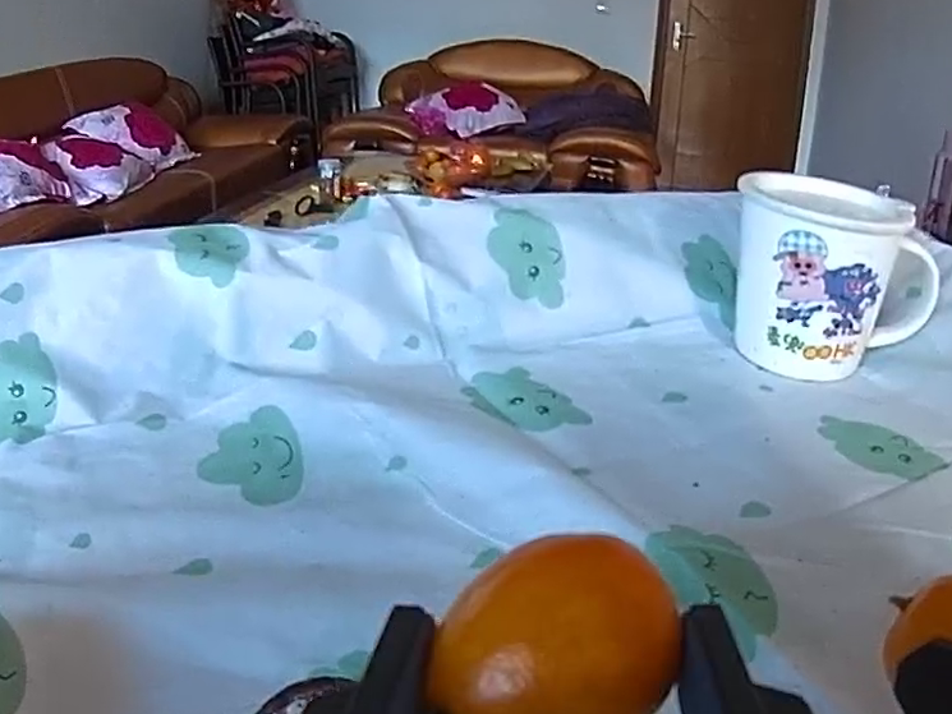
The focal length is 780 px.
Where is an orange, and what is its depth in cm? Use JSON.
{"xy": [552, 654], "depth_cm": 10.4}
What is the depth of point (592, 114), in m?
3.491
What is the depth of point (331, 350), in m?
0.377
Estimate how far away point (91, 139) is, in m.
2.315
